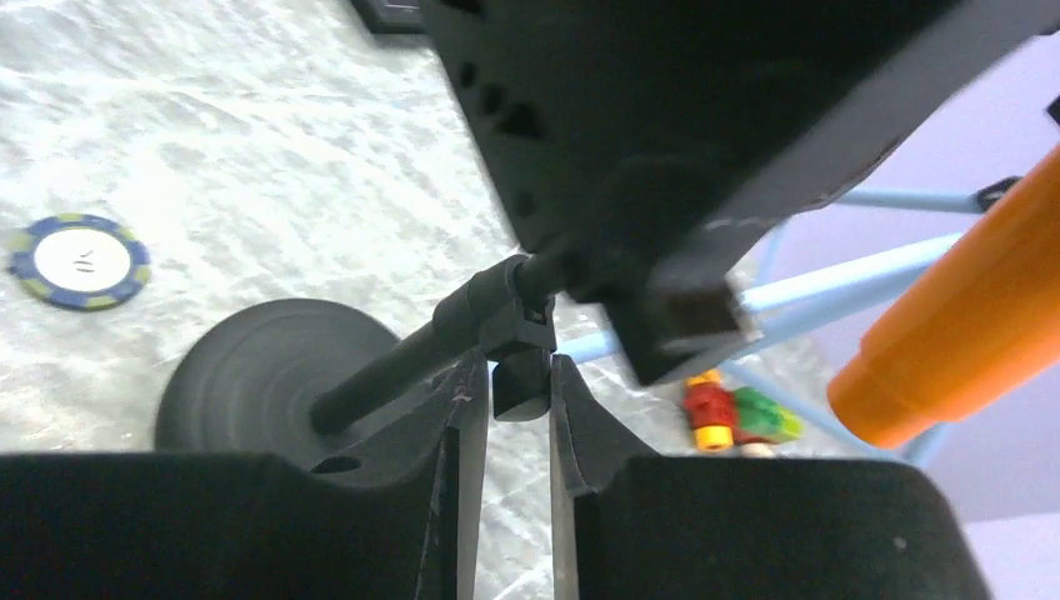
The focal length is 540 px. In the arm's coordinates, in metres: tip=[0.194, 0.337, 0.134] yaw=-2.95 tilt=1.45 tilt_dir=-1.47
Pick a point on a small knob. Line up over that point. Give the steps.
Small knob: at (520, 390)
Going straight down, the gripper lands at: (518, 365)
Error right in the picture: about -0.004 m
Error up in the picture: about -0.010 m
Picture right, in the arm's axes = (cos(yaw), sin(yaw)) = (cos(-2.95), sin(-2.95)) = (-0.982, -0.190)
Picture up, in the arm's axes = (-sin(yaw), cos(yaw)) = (0.190, -0.982)
Move = error right * picture right + error up * picture up = -0.004 * (-0.982, -0.190) + (-0.010) * (0.190, -0.982) = (0.002, 0.011) m
Target = tip + move = (0.194, 0.337) + (0.002, 0.011) = (0.196, 0.348) m
Distance to move = sqrt(0.002^2 + 0.011^2) = 0.011 m
Already lined up (within 0.02 m)? 0.011 < 0.02, so yes
